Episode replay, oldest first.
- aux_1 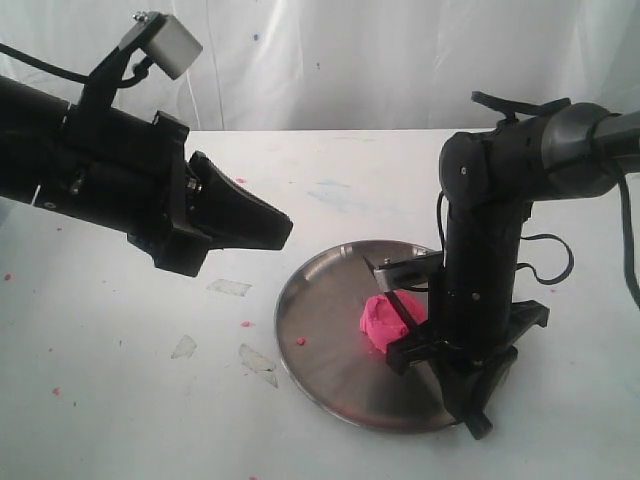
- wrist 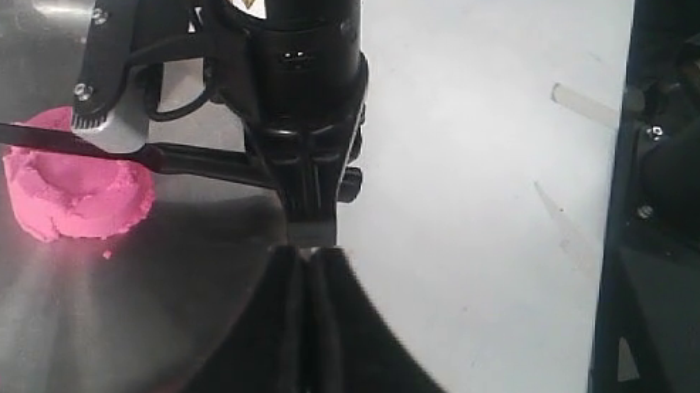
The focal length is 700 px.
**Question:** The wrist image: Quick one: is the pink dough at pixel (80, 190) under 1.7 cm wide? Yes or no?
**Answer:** No.

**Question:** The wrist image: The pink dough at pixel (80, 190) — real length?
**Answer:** 7.0 cm.

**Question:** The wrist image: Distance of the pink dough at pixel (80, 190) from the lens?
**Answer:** 34.7 cm.

